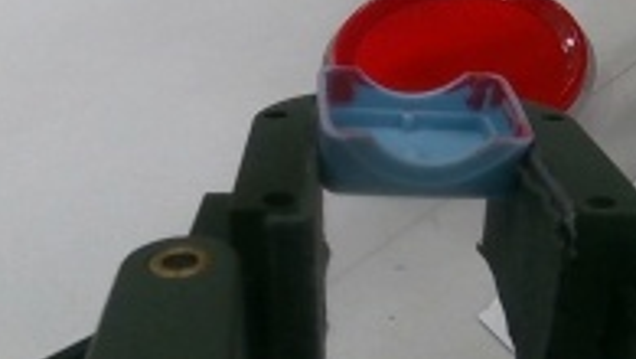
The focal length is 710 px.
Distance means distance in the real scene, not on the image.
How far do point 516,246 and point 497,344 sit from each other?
2.76 inches

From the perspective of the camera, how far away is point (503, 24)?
0.719 feet

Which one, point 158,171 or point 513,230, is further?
point 158,171

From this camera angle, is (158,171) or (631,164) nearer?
(631,164)

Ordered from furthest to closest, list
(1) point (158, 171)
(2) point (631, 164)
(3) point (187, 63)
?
(3) point (187, 63) > (1) point (158, 171) > (2) point (631, 164)

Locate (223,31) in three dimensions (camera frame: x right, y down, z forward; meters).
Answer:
(-0.033, -0.052, 0.258)

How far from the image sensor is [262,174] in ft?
0.30

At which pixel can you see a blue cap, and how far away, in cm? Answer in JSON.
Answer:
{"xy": [422, 132], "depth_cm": 11.1}

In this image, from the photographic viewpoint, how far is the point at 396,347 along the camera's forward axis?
0.17m

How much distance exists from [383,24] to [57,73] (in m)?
0.12

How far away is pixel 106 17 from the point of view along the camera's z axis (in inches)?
10.76

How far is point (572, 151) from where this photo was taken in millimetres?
97

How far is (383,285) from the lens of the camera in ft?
0.58

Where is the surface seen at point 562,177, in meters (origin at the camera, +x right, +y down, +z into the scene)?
(0.031, 0.000, 0.089)

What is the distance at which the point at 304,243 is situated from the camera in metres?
0.08

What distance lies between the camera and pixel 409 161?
4.06 inches

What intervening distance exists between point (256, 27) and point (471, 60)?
83mm

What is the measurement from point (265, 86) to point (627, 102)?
0.11m
